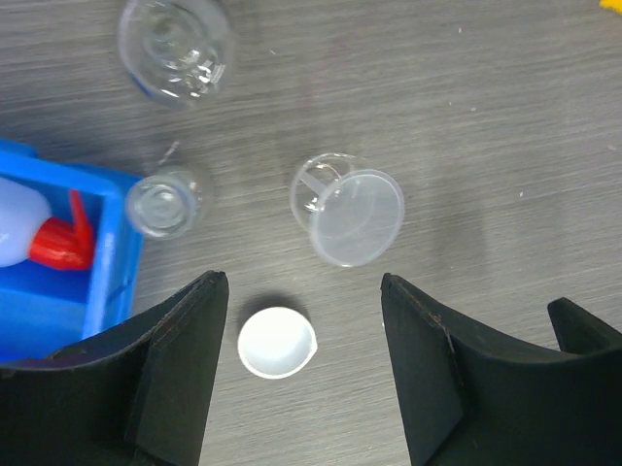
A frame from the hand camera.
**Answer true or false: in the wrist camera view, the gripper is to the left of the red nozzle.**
false

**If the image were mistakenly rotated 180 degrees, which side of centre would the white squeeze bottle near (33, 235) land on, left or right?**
right

